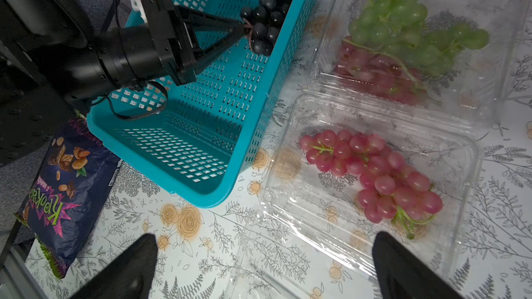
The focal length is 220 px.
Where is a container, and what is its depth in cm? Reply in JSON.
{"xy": [459, 97], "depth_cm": 24.4}
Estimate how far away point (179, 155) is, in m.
0.30
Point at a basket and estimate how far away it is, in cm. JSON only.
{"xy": [190, 147], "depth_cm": 33.1}
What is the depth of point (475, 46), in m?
0.23
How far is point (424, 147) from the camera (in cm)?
24.6
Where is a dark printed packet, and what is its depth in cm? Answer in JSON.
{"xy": [62, 205], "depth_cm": 38.3}
